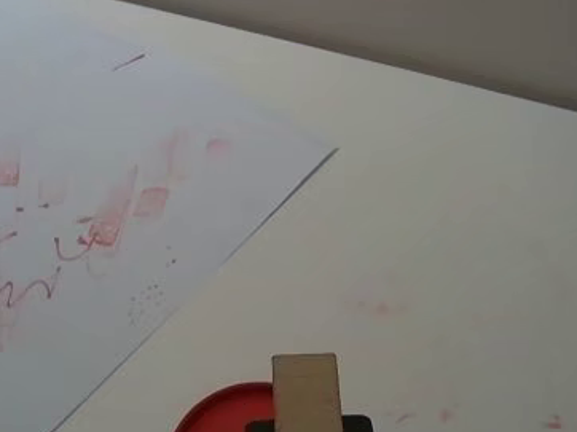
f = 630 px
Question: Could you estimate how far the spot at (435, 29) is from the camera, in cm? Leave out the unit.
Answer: 40.6

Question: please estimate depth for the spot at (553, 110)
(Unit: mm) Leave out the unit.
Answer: 369

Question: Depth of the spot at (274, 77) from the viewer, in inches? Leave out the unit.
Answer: 14.6

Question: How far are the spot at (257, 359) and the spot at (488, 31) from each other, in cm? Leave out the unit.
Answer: 26.6

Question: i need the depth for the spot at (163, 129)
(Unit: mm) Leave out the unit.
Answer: 333

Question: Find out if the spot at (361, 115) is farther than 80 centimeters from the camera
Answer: no

